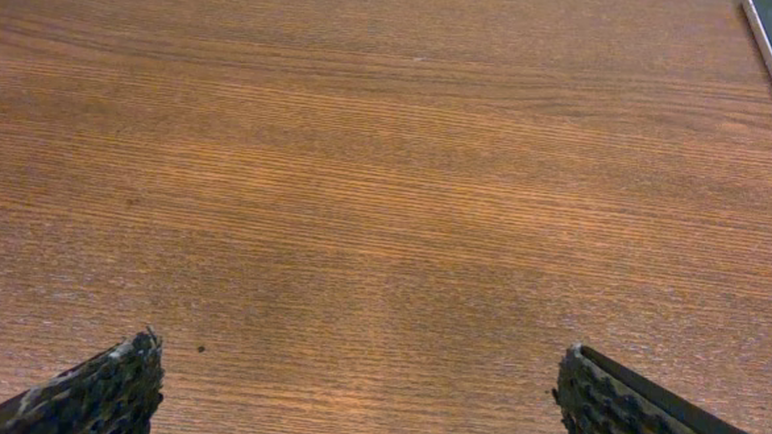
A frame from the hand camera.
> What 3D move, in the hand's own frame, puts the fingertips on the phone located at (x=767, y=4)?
Right 0.280 metres, up 0.073 metres and forward 0.262 metres.
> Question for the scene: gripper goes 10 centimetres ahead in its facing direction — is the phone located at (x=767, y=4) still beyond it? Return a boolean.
True
